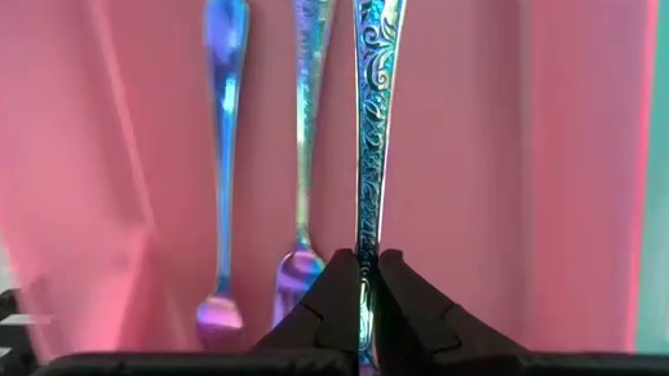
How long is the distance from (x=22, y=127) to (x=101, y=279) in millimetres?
68

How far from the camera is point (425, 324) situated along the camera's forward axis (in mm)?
67

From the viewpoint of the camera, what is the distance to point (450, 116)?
6.36 inches

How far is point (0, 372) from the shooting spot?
24.7 centimetres

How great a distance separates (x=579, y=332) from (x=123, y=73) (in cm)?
21.6

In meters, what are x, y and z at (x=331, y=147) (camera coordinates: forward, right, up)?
(0.171, -0.001, 0.016)

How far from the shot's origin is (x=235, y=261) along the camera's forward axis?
0.190 metres

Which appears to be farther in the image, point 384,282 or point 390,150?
point 390,150

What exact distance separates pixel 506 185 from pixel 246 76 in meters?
0.111

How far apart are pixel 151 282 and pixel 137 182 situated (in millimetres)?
47

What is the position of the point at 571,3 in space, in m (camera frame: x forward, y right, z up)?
(0.145, 0.080, 0.063)

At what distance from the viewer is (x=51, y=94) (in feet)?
0.513

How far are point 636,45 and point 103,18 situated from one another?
20.0 cm

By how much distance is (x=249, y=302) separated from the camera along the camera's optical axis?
0.194 metres

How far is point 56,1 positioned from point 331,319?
0.170 meters

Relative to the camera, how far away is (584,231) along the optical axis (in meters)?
0.162

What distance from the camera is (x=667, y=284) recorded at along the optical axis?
0.159 metres

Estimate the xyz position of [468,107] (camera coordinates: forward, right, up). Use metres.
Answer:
(0.160, 0.050, 0.030)

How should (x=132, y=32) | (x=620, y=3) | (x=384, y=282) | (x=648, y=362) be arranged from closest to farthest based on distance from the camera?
(x=648, y=362)
(x=384, y=282)
(x=620, y=3)
(x=132, y=32)

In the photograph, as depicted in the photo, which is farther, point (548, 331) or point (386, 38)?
point (548, 331)

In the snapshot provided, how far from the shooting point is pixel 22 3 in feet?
0.482

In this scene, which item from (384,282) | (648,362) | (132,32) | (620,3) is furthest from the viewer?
(132,32)

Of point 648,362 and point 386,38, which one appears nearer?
point 648,362
